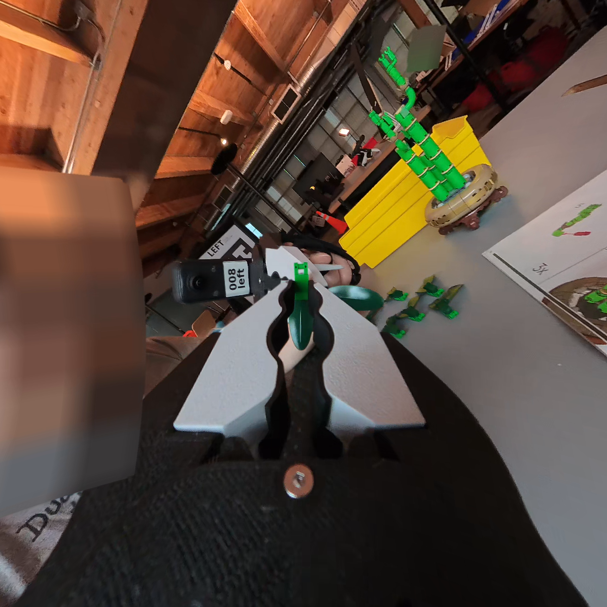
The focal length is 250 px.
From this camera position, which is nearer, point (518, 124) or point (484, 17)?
point (518, 124)

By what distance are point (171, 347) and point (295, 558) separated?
47.8 centimetres

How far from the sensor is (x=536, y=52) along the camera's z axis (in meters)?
2.502

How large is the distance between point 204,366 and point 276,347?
2.9cm

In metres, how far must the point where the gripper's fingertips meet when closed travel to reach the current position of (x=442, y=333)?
0.200

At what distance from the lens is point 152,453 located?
0.192 ft

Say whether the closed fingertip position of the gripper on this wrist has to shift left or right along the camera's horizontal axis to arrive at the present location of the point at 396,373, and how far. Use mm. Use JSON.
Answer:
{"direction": "right", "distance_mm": 30}

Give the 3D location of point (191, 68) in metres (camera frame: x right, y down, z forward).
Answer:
(-1.032, -2.165, 2.346)

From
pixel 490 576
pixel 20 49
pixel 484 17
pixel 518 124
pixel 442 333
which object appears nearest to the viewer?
pixel 490 576

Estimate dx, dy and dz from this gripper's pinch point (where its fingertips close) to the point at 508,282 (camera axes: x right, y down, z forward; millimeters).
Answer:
(204, -7, 98)

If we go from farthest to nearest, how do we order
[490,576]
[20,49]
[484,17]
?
[484,17] → [20,49] → [490,576]

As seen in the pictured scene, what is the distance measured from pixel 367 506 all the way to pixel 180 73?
3.391 meters

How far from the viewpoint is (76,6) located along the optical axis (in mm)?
2152

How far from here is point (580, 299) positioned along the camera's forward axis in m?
0.185

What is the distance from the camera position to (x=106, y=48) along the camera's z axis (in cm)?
233.3

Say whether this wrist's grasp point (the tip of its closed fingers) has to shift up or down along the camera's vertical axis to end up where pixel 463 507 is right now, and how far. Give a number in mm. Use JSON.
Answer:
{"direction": "down", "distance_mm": 50}

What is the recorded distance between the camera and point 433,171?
0.370 m

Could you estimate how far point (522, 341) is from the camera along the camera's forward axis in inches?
7.92

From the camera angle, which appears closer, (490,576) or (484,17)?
(490,576)

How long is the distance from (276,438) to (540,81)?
4.081 metres

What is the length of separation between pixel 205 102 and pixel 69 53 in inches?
87.77

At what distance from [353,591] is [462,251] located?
0.391m

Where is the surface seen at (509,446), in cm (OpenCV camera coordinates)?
(13.2, 9.2, 16.3)

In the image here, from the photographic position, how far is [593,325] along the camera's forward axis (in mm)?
166

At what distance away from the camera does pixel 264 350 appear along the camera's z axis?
0.087m

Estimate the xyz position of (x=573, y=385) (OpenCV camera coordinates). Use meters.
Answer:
(0.168, 0.051, 0.159)

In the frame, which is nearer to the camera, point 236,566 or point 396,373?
point 236,566
